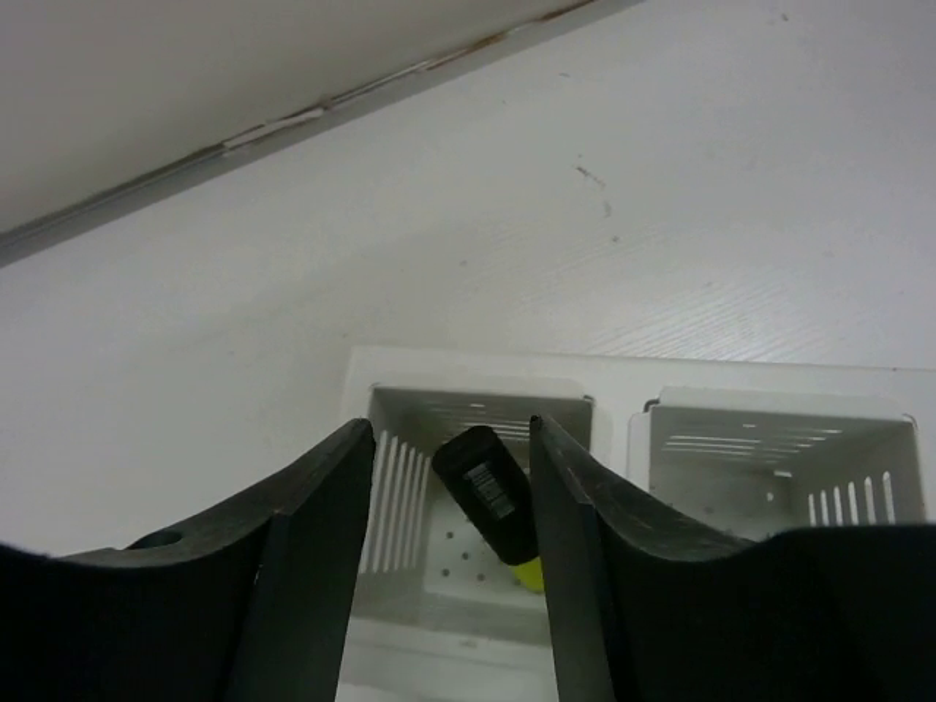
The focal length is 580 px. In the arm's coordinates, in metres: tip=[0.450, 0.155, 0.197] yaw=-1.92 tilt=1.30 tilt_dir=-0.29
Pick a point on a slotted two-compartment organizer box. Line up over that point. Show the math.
Slotted two-compartment organizer box: pixel (762, 449)
Spot straight below the gripper: (526, 520)
Offset right in the picture: about 0.093 m
Offset up in the picture: about 0.006 m
Picture right, in the arm's axes = (cos(yaw), sin(yaw)) = (cos(-1.92), sin(-1.92)) = (-0.342, -0.940)
Picture up, in the arm's axes = (-sin(yaw), cos(yaw)) = (0.940, -0.342)
Move = offset right * picture right + offset up * picture up = 0.093 * (-0.342, -0.940) + 0.006 * (0.940, -0.342) = (-0.026, -0.089) m
New position = tip + move = (0.450, 0.155) + (-0.026, -0.089) = (0.424, 0.066) m
Length of the move = sqrt((-0.026)^2 + (-0.089)^2) = 0.093 m
Lined up to begin with (within 0.02 m)? 0.093 >= 0.02, so no
